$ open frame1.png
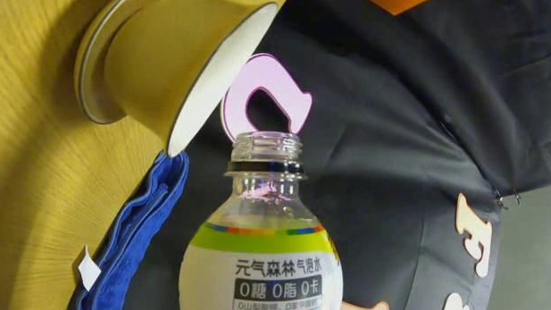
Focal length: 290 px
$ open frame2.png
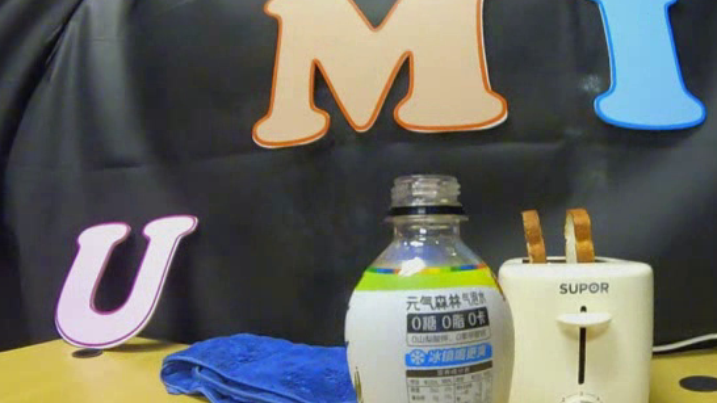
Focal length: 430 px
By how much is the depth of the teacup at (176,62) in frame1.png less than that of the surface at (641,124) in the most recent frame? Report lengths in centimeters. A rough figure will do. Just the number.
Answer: 42
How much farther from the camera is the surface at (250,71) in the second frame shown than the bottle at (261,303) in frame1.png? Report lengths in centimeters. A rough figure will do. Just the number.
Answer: 69
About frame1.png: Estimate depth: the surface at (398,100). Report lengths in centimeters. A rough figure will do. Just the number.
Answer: 91
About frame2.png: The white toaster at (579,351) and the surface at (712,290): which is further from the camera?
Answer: surface at (712,290)
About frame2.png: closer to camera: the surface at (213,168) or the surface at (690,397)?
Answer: surface at (690,397)
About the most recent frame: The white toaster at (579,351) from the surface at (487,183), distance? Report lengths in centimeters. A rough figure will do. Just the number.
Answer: 37
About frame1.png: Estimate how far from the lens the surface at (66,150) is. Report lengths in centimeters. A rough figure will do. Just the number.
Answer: 14
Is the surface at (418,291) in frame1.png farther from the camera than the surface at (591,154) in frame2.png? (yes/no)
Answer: Yes.
